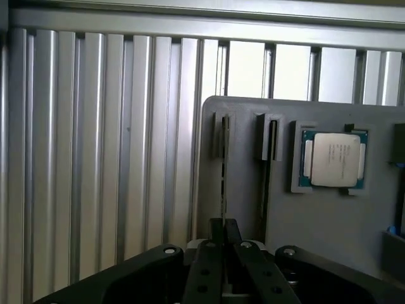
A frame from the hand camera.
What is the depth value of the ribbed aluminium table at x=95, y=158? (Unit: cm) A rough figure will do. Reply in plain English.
The ribbed aluminium table at x=95, y=158 sits about 21 centimetres away.
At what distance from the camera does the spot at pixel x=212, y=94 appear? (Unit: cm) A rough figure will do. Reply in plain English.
It's 21 centimetres away.
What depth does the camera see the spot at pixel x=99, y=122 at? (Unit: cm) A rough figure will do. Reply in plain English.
21 centimetres or so.
